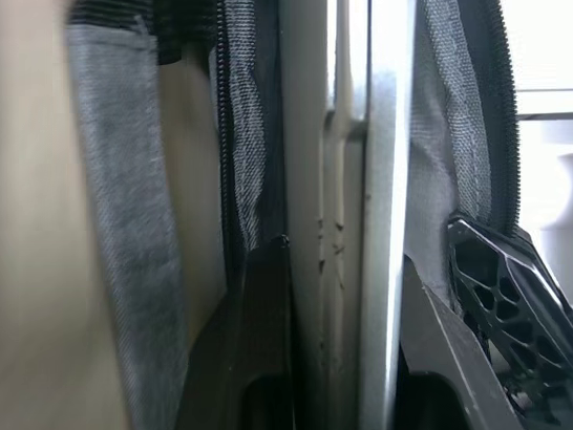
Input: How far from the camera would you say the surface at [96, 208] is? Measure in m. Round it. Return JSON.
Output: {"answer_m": 0.07}
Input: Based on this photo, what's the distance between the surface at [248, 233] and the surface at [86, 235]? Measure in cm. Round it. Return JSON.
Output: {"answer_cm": 4}
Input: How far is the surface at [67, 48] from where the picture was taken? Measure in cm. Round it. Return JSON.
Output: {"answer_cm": 7}
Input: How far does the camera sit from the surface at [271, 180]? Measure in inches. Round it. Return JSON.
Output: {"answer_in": 4}
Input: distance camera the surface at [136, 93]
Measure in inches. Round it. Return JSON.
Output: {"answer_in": 3}
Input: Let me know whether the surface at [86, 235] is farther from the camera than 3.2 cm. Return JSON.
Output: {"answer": true}
